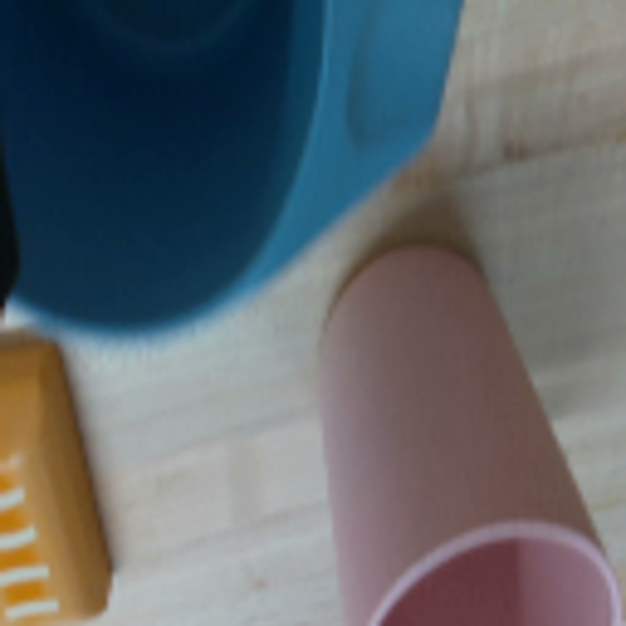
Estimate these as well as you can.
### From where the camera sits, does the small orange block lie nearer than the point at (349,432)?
no

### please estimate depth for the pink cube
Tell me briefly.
I don't see any pink cube in this image.

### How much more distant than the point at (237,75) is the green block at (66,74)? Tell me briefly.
I can't see the green block here.

